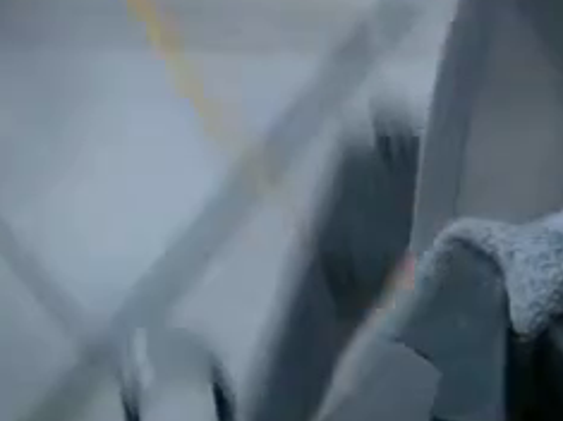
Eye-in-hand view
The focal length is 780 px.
### Which of the point at (178, 314) and the point at (27, 139) is the camera farther from?
the point at (27, 139)

### Estimate the real-world distance between the point at (180, 223) and the point at (178, 314). Use metres.
0.38 m

### Less than 1 m from the camera: is that where the point at (65, 206) is? Return a boolean.
false

### What distance separates the point at (243, 118) from the camera in metres?
2.74 m

### What's the 3D distance the point at (27, 139) to the point at (243, 118) in metres?
0.87 m

### Is the point at (506, 410) more remote from the camera than the point at (180, 223)? Return a boolean.
false

### How far from the camera would you say the point at (362, 34) is in metres?
2.94 m

